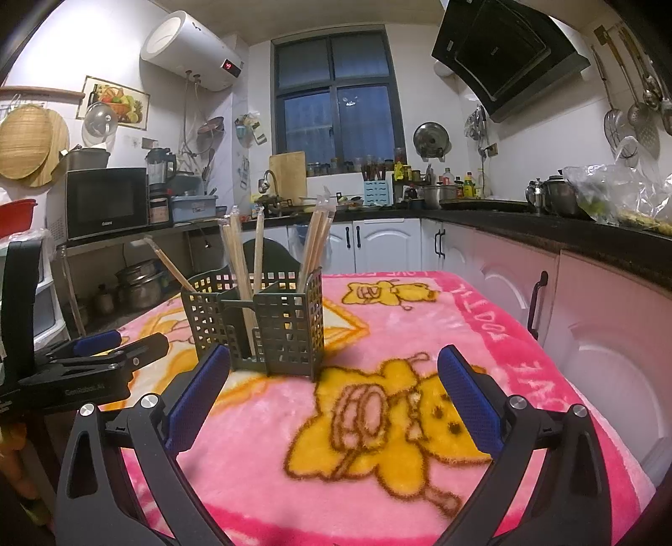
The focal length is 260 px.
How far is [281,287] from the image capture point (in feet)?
1.126

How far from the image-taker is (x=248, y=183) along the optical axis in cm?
207.0

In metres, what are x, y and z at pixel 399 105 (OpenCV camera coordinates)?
(0.553, -1.437, 1.785)

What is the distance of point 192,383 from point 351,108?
7.955 ft

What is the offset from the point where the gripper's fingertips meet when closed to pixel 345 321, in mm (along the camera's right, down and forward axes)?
(20, 43, 309)

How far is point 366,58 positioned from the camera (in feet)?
5.873

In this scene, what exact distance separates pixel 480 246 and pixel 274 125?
6.874 ft

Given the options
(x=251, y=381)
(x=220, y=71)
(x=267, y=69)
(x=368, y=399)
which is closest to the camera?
(x=368, y=399)

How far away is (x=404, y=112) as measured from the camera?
1.773 m

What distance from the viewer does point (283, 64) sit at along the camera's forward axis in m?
1.910

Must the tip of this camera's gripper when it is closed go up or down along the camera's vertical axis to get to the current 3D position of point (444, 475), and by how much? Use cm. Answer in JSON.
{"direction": "down", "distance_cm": 11.5}

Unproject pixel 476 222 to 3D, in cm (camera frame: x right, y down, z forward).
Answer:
(37.2, -13.8, 58.8)

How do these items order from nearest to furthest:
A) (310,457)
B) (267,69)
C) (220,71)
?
(310,457)
(220,71)
(267,69)

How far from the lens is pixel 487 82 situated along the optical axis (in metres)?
0.895

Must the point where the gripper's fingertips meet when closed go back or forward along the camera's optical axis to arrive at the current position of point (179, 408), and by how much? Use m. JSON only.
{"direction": "back", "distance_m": 0.065}

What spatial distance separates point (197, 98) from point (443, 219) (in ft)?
6.645

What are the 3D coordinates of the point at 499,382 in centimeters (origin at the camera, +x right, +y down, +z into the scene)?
(18.6, 12.0, 22.7)

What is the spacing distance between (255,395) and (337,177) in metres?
1.981

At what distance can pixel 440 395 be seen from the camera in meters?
0.233

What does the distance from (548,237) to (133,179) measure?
1.295 metres

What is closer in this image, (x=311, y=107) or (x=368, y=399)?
(x=368, y=399)

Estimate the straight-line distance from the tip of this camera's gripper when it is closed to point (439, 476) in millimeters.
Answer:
140

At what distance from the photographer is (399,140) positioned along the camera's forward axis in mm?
1888

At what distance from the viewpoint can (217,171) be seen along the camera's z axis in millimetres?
1818

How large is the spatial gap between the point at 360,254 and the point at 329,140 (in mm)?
1198

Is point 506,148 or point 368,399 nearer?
point 368,399

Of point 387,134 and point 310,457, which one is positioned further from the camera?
point 387,134
